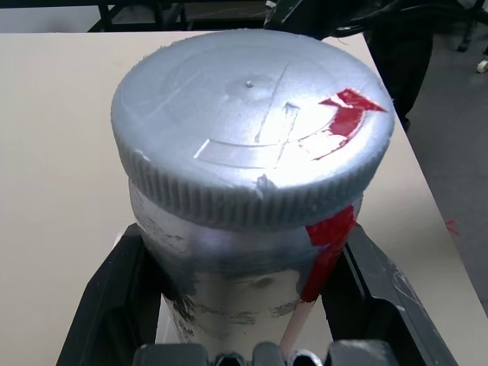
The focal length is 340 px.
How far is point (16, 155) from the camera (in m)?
0.38
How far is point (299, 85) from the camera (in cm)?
8.1
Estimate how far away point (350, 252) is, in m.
0.10
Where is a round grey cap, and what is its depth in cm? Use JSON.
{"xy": [247, 129], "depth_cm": 7.2}
